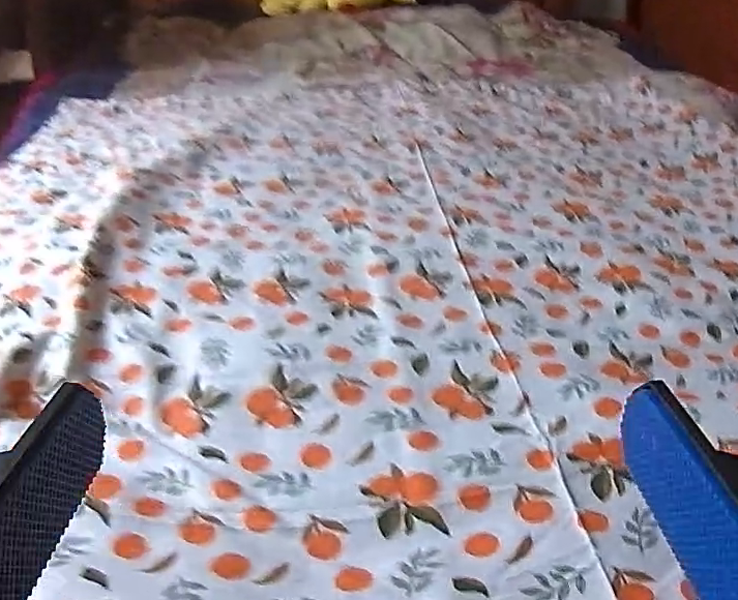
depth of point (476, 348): 0.530 meters
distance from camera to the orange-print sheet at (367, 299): 0.601 meters
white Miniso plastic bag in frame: no
